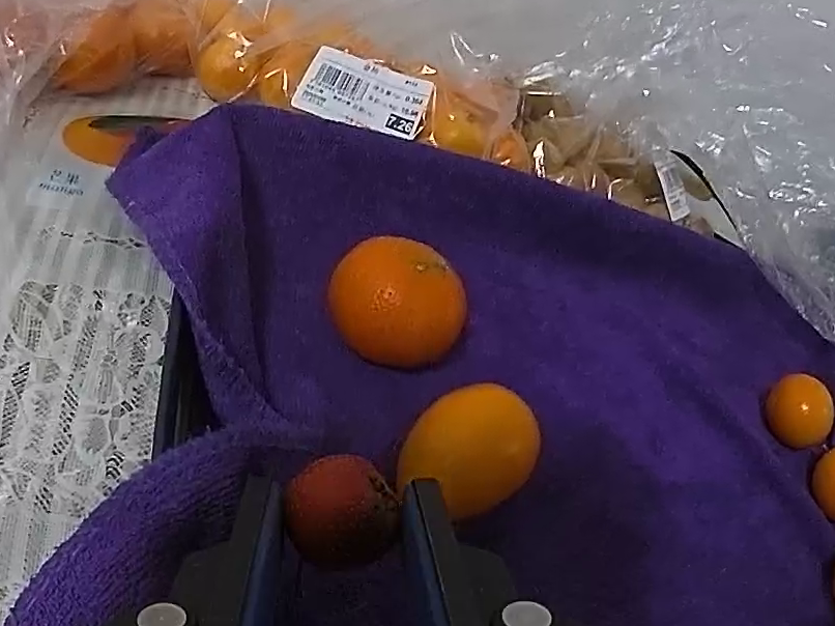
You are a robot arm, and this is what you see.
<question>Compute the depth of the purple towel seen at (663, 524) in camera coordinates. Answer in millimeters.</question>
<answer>Approximately 183 millimeters.</answer>
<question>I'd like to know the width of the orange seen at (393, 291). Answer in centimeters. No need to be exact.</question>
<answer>I'd estimate 4 centimeters.</answer>
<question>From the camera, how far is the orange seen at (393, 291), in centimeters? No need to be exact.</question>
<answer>I'd say 18 centimeters.</answer>
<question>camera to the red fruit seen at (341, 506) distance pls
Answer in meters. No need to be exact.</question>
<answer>Roughly 0.11 meters.</answer>
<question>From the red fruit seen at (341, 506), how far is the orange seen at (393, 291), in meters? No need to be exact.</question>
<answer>roughly 0.08 meters</answer>
